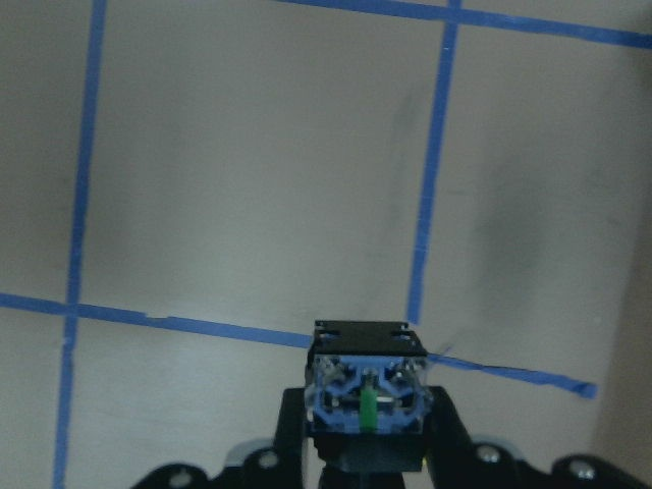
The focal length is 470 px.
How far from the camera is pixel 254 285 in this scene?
33.7 cm

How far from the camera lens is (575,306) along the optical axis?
332 mm

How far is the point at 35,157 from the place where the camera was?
33.4 cm

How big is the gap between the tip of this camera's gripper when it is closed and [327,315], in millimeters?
177

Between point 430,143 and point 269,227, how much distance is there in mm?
126

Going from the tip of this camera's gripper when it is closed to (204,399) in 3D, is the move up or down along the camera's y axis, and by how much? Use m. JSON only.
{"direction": "down", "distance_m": 0.054}

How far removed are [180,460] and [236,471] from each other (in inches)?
10.55

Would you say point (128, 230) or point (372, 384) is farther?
point (128, 230)

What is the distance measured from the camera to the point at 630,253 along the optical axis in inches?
12.94

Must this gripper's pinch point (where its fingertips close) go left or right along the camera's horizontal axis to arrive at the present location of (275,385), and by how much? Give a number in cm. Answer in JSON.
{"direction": "left", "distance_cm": 4.9}

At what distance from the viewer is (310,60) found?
12.78 inches

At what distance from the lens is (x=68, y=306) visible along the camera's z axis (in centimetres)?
34.1

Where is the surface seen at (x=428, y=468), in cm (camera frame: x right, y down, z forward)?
(3.1, 6.9, 14.6)

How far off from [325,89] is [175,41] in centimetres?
10.9

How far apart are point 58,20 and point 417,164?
26.8cm

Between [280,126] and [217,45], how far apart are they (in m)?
0.070

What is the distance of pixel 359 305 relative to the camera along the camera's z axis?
33.6 centimetres

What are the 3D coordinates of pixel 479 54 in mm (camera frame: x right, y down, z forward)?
(103, -131, 322)

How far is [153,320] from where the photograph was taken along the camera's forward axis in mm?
340

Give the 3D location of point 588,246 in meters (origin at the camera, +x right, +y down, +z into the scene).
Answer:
(0.182, 0.000, 0.329)

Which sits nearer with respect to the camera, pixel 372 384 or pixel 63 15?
pixel 372 384

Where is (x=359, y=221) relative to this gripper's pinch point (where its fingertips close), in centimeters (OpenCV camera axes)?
(1.0, -7.5, 17.1)

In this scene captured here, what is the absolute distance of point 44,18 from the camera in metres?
0.327

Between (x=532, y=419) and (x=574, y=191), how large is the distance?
0.164 metres
